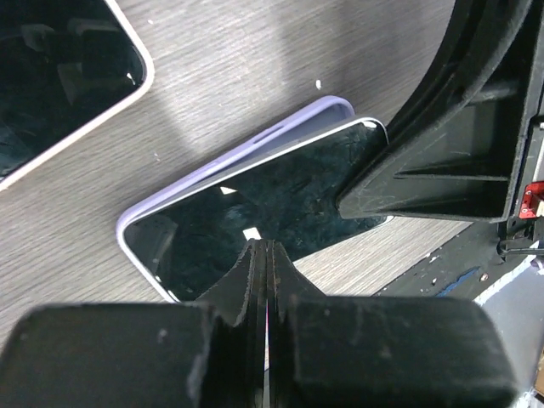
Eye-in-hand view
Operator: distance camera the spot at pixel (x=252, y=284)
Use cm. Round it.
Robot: about 9 centimeters
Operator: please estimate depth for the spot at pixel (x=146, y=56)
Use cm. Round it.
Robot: about 14 centimeters
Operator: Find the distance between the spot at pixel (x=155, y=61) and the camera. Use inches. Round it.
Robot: about 6 inches
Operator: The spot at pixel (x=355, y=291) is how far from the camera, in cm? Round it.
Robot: about 28 centimeters
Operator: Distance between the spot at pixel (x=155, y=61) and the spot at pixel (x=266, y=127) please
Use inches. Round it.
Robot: about 3 inches
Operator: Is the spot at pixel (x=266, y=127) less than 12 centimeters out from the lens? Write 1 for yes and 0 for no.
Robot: 0
